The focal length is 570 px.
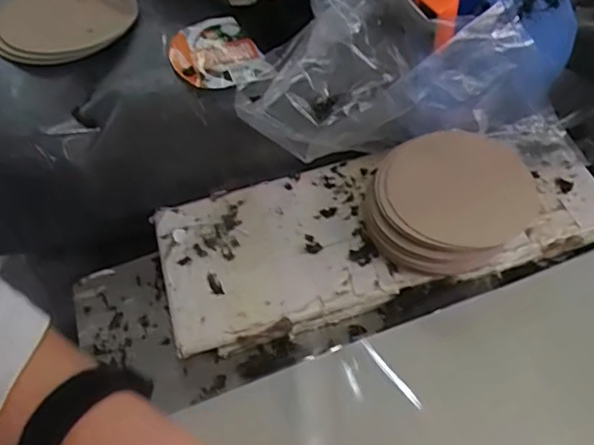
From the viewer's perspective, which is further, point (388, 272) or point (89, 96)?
point (89, 96)

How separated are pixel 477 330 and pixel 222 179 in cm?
30.8

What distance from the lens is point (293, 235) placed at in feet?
1.893

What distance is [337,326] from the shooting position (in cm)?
53.3

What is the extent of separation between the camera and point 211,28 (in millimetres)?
642

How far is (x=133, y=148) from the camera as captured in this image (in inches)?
23.11

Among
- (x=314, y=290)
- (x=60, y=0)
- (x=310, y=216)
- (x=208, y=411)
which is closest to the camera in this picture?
(x=208, y=411)

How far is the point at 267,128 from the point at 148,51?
0.533 feet

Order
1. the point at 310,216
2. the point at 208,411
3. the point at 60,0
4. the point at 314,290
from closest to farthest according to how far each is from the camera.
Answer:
the point at 208,411, the point at 314,290, the point at 310,216, the point at 60,0

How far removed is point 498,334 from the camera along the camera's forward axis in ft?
1.611

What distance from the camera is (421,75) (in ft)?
1.720

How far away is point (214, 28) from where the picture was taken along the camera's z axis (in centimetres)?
64.0

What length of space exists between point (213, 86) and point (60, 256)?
27.5 cm

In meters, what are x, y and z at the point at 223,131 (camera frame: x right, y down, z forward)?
(-0.075, -0.093, 0.582)

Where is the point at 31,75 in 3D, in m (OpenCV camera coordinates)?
(-0.290, -0.160, 0.625)

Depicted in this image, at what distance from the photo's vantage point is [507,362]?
476 millimetres

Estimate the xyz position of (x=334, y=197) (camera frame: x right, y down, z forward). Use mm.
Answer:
(39, -27, 598)

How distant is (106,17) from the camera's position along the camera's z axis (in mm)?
696

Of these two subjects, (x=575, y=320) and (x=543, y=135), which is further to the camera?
(x=543, y=135)

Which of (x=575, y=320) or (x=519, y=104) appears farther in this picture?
(x=519, y=104)

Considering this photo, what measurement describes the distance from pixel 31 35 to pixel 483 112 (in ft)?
2.023

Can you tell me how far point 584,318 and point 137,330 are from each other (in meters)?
0.411

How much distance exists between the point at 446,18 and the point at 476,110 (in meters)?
0.097
